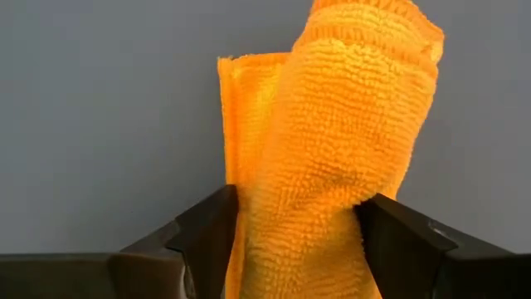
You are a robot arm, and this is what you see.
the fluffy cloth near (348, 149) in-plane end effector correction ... Right 15mm; up 27mm
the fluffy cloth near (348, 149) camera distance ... 84mm
